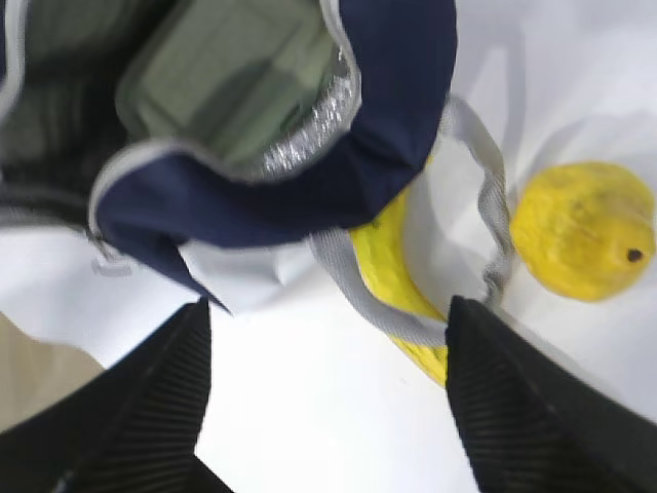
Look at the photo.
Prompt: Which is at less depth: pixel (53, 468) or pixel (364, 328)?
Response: pixel (53, 468)

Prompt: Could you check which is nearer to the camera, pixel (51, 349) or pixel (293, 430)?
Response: pixel (293, 430)

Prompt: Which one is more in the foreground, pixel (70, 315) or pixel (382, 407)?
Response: pixel (382, 407)

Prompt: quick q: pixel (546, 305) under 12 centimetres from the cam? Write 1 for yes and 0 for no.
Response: 0

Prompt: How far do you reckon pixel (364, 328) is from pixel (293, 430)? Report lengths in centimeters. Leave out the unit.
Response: 9.0

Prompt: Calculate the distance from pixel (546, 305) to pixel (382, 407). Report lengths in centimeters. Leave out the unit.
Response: 12.1

